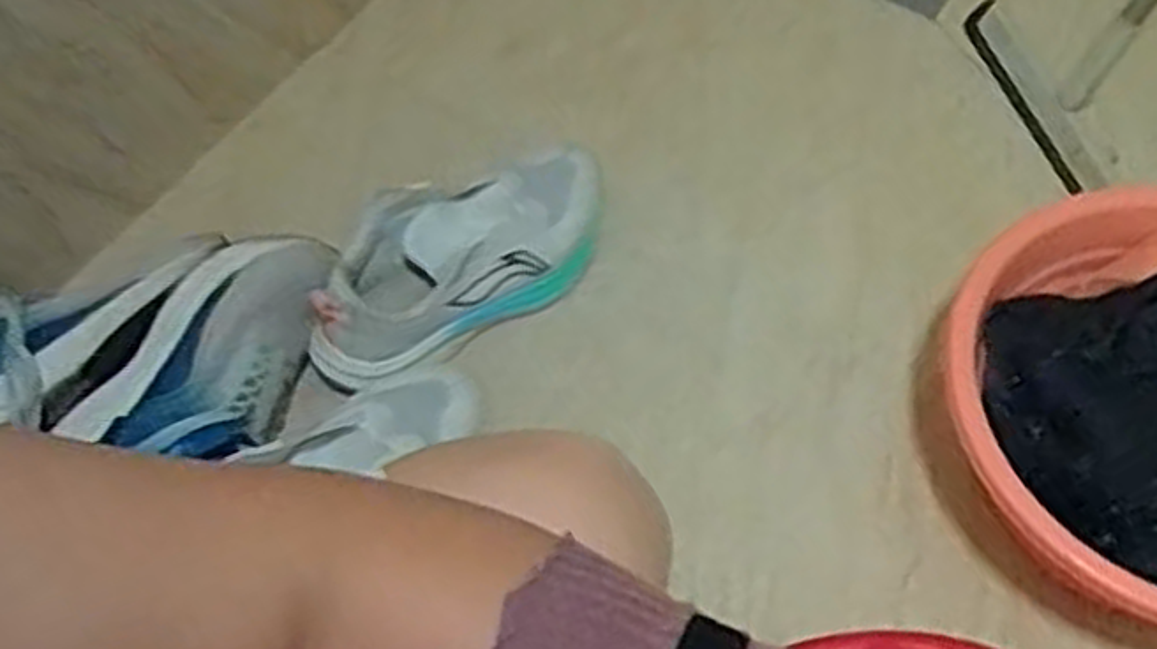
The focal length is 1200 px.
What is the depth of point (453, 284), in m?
0.926
